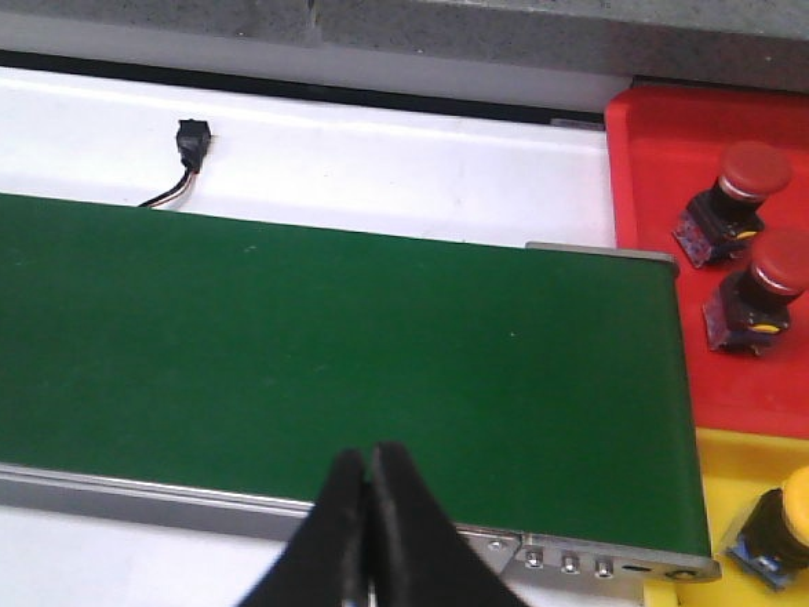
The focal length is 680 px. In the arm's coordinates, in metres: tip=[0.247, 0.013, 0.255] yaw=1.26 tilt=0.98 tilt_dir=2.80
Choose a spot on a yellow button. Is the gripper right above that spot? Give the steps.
Yellow button: pixel (795, 489)
Going straight down, the gripper lands: below the image
Error right in the image ≈ 0.180 m
Error up in the image ≈ 0.062 m
Image right, in the arm's axes = (cos(yaw), sin(yaw)) = (cos(1.26), sin(1.26)) = (0.306, 0.952)
Image up, in the arm's axes = (-sin(yaw), cos(yaw)) = (-0.952, 0.306)
Move = error right × image right + error up × image up = 0.180 × (0.306, 0.952) + 0.062 × (-0.952, 0.306) = (-0.004, 0.190) m
Goal = tip + move = (0.247, 0.013) + (-0.004, 0.190) = (0.243, 0.203) m
Length of the move = √((-0.004)² + 0.190²) = 0.190 m
Lined up (within 0.02 m)? 0.190 ≥ 0.02, so no
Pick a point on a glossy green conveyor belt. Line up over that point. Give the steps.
Glossy green conveyor belt: pixel (112, 341)
Going straight down, the gripper lands: below the image
Error right in the image ≈ -0.119 m
Error up in the image ≈ 0.139 m
Image right, in the arm's axes = (cos(yaw), sin(yaw)) = (cos(1.26), sin(1.26)) = (0.306, 0.952)
Image up, in the arm's axes = (-sin(yaw), cos(yaw)) = (-0.952, 0.306)
Move = error right × image right + error up × image up = -0.119 × (0.306, 0.952) + 0.139 × (-0.952, 0.306) = (-0.169, -0.071) m
Goal = tip + move = (0.247, 0.013) + (-0.169, -0.071) = (0.078, -0.058) m
Length of the move = √((-0.169)² + (-0.071)²) = 0.183 m
Lined up already (within 0.02 m)? 0.183 ≥ 0.02, so no
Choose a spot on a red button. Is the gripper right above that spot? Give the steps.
Red button: pixel (755, 166)
Going straight down, the gripper lands: below the image
Error right in the image ≈ 0.215 m
Error up in the image ≈ 0.238 m
Image right, in the arm's axes = (cos(yaw), sin(yaw)) = (cos(1.26), sin(1.26)) = (0.306, 0.952)
Image up, in the arm's axes = (-sin(yaw), cos(yaw)) = (-0.952, 0.306)
Move = error right × image right + error up × image up = 0.215 × (0.306, 0.952) + 0.238 × (-0.952, 0.306) = (-0.161, 0.278) m
Goal = tip + move = (0.247, 0.013) + (-0.161, 0.278) = (0.086, 0.291) m
Length of the move = √((-0.161)² + 0.278²) = 0.321 m
Lined up (within 0.02 m)? 0.321 ≥ 0.02, so no
